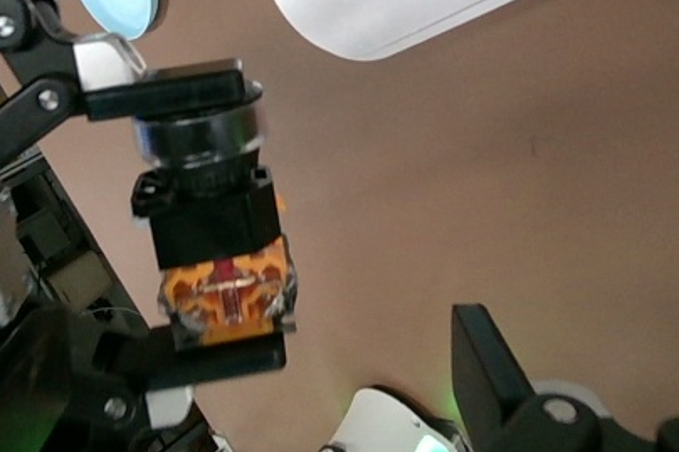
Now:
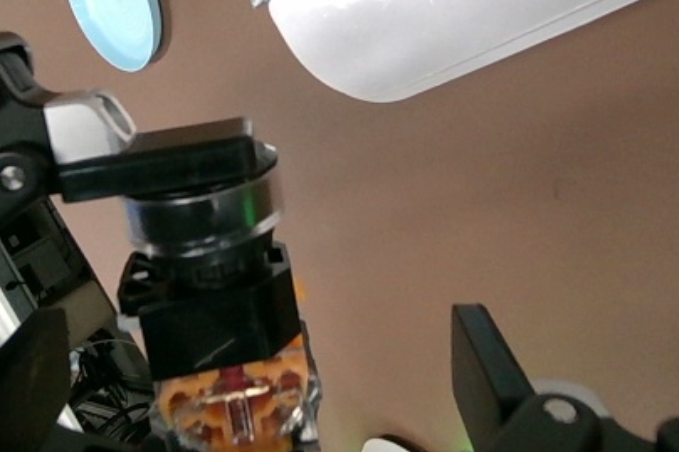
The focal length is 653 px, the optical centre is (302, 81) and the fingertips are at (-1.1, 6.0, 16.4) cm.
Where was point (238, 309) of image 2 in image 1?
[230, 212]
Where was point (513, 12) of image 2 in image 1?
out of view
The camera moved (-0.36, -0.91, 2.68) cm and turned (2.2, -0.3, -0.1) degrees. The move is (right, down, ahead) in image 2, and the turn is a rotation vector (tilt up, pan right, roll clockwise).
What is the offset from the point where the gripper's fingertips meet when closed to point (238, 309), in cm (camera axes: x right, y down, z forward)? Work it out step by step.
Match in image 1: (230, 212)
Lens distortion: small
With the camera's turn undone = (230, 212) rotated by (-2.2, 0.3, 0.1) degrees = (233, 238)
Shift in y = 238 - 309 = -71 px
Pixels from centre = 238 - 81 = 157 px
Depth = (focal length * move down - pixels from centre * move ahead) / shift = (653 * (-0.91) - 157 * 2.68) / (-71) = (-594.23 - 420.76) / (-71) = -1014.99 / (-71) = 14.3 cm
Right of the camera = (x - centre x) * depth / focal length = (238 - 302) * 14.3 / 653 = -1.4 cm
Down from the camera = (y - centre y) * depth / focal length = (309 - 81) * 14.3 / 653 = 5.0 cm
From the fingertips = (right, down, depth) - fingertips = (-1.4, 5.0, 14.3) - (-1.1, 6.0, 16.4) = (-0.3, -1.0, -2.1) cm
Between the fingers? maybe
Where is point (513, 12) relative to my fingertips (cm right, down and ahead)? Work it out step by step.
Match in image 1: out of view, so can't triangulate
Estimated depth ≈ 28.5 cm
Right of the camera = (x - centre x) * depth / focal length = (513 - 302) * 28.5 / 653 = 9.2 cm
Down from the camera = (y - centre y) * depth / focal length = (12 - 81) * 28.5 / 653 = -3.0 cm
From the fingertips = (right, down, depth) - fingertips = (9.2, -3.0, 28.5) - (-1.1, 6.0, 16.4) = (10.3, -9.0, 12.1) cm
Between the fingers? no
